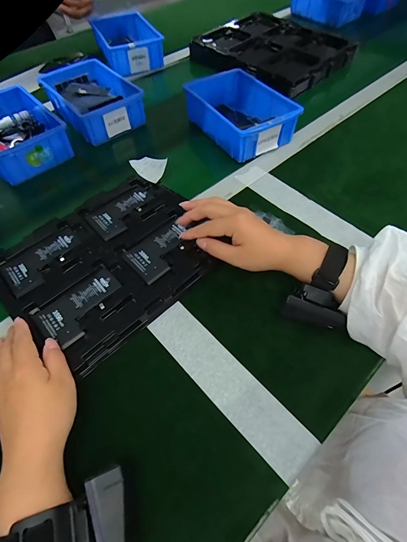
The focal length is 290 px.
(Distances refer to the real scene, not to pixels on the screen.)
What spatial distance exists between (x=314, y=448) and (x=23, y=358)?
0.300m

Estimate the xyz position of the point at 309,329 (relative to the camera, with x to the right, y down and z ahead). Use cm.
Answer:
(12.3, 6.9, 33.4)

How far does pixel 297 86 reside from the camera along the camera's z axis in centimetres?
60.2

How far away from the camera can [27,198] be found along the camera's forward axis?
53.2 centimetres

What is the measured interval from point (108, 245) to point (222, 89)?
1.460 ft

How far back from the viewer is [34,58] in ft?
2.378

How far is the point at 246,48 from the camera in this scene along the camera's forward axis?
0.716 metres

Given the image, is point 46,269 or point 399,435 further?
point 46,269

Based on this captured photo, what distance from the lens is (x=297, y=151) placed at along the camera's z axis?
0.532 metres

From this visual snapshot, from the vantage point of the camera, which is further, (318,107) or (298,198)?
(318,107)

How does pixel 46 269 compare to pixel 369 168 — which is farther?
pixel 369 168

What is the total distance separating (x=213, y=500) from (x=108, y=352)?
0.172 m

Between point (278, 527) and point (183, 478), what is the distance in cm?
10.8

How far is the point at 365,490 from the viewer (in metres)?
0.222

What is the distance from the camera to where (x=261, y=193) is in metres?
0.470

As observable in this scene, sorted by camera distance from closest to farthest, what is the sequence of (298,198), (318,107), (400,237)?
(400,237)
(298,198)
(318,107)

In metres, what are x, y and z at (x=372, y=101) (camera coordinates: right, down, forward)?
(0.370, -0.373, 0.628)

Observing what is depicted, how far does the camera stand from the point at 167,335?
341 mm

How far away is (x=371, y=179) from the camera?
0.475 m

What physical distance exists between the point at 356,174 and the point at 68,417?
0.536 m

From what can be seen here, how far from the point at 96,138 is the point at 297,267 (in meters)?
0.450

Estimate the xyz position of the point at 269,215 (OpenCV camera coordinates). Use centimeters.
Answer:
(10.0, -8.4, 43.7)

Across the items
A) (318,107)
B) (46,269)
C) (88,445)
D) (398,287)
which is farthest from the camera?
(318,107)
